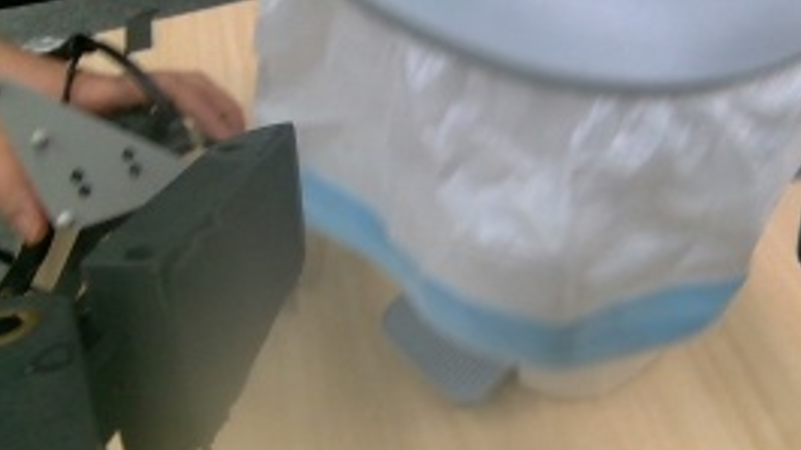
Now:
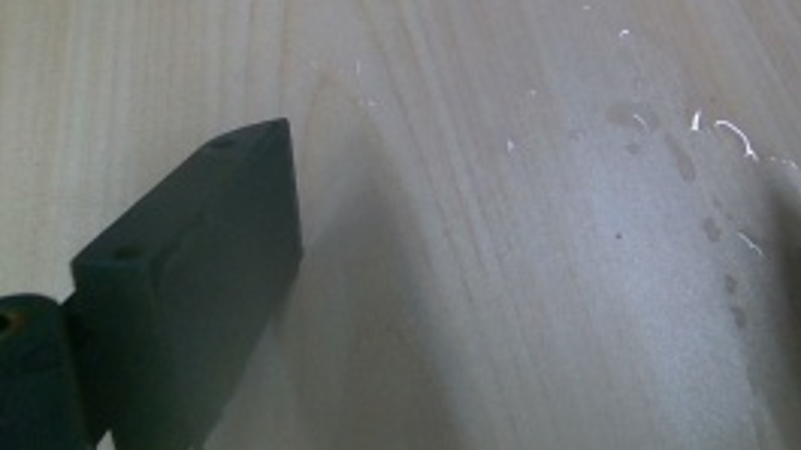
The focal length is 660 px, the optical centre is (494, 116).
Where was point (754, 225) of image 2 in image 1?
out of view
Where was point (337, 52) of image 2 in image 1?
out of view
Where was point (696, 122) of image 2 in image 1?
out of view
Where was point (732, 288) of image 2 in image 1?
out of view
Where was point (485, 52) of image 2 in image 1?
out of view
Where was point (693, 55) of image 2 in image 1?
out of view
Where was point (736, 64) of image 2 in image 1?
out of view
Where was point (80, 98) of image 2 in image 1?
out of view
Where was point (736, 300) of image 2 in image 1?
out of view
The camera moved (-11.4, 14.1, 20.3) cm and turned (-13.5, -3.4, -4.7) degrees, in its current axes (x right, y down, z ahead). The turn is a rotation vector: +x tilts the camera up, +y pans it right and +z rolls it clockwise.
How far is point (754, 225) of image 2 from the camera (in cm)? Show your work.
In image 1: out of view, so can't triangulate
Depth by eye ≈ 10.4 cm
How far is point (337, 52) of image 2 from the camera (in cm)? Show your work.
In image 1: out of view, so can't triangulate
Depth by eye ≈ 12.1 cm
